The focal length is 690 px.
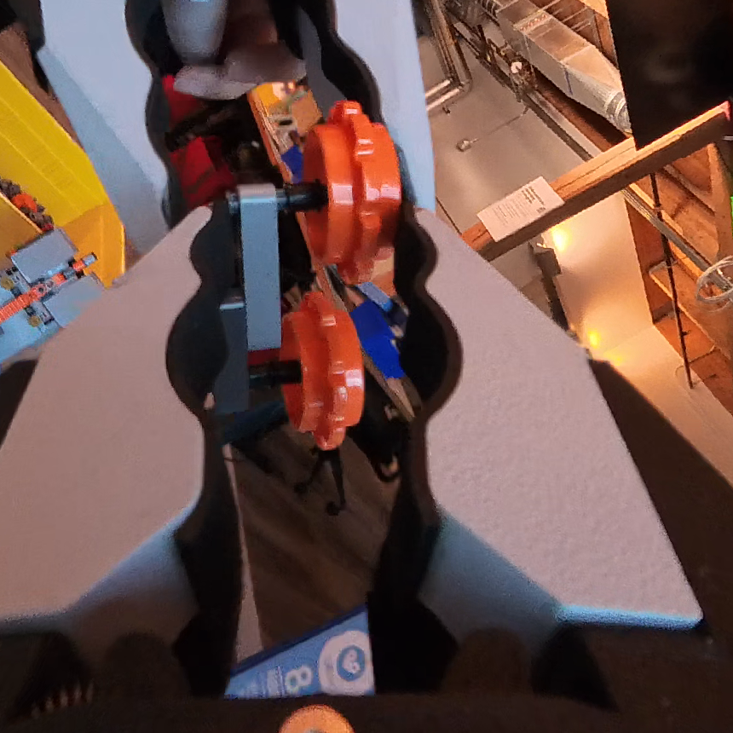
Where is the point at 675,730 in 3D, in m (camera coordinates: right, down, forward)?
(0.024, 0.028, 0.061)

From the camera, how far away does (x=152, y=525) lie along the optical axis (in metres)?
0.073

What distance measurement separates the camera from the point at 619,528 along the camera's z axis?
0.247ft

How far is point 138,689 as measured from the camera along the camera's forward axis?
0.060m

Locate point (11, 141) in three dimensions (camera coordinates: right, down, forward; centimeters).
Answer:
(-38.5, -24.7, 68.7)

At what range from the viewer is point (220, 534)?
0.270ft

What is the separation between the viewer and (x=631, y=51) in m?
3.206

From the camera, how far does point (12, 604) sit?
0.216 ft

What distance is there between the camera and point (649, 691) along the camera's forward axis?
0.063m

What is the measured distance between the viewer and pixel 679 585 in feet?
0.233

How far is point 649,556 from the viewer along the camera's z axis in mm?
73
